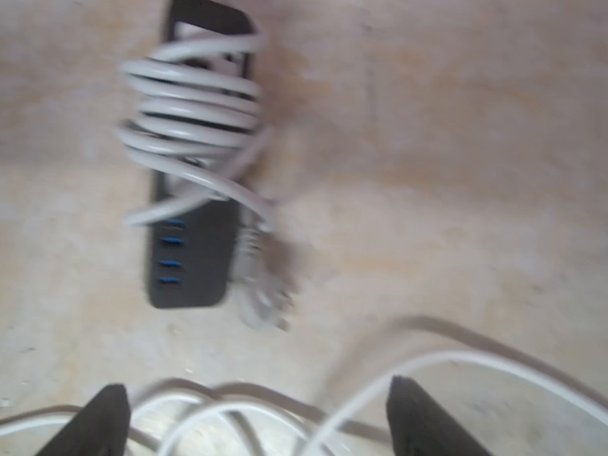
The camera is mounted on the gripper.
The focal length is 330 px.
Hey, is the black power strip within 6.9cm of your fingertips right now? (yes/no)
no

